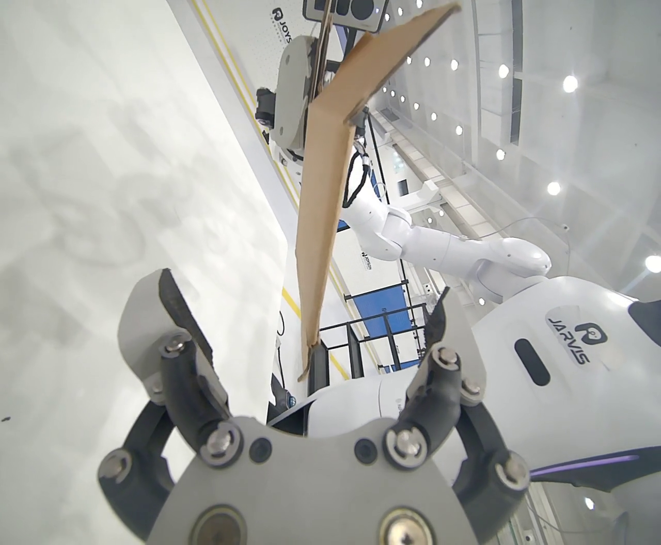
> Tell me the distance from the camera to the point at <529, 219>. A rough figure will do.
3.9 metres
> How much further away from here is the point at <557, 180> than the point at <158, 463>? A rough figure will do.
3.2 metres
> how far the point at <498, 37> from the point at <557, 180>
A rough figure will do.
2.3 metres
